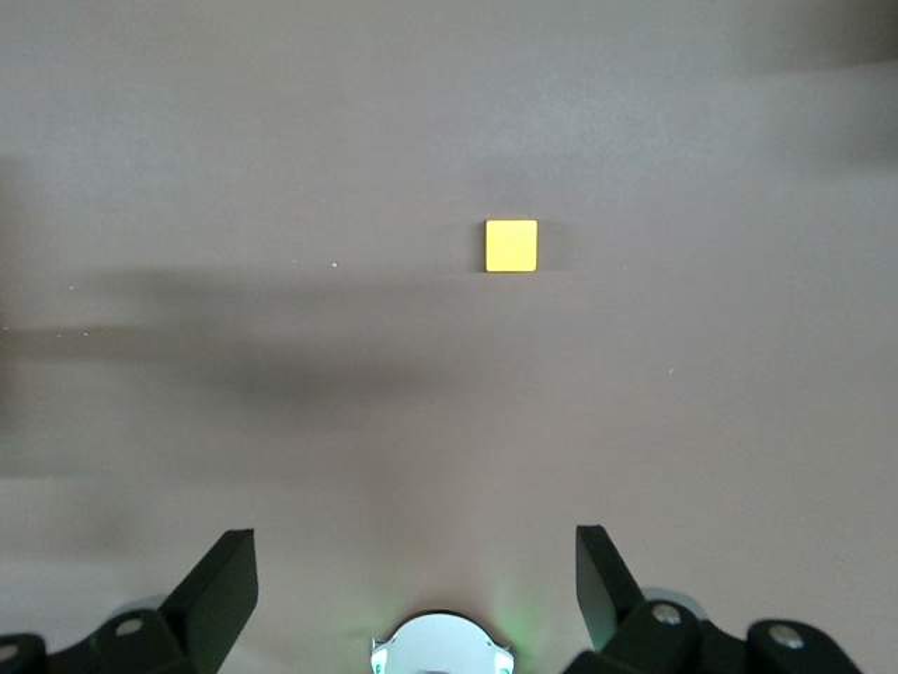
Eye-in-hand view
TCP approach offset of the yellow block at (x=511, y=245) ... 15 inches
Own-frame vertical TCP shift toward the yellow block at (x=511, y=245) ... up
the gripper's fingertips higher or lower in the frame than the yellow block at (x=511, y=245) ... lower
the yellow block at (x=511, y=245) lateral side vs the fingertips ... right
